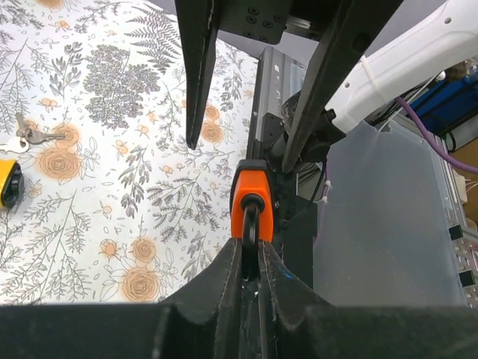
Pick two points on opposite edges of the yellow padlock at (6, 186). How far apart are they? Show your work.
Physical size ≈ 4.8 cm
Endpoints: (6, 160), (6, 207)
Size in the image = 207 − 160 = 47 px
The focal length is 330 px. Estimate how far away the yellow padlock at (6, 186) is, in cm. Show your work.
Depth = focal length × physical size ÷ size in the image = 330 × 4.8 ÷ 47 = 33.7 cm
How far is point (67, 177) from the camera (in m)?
0.383
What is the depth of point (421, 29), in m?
0.365
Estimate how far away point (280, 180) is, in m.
0.536
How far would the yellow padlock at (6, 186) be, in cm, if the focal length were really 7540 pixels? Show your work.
Depth = focal length × physical size ÷ size in the image = 7540 × 4.8 ÷ 47 = 770.0 cm
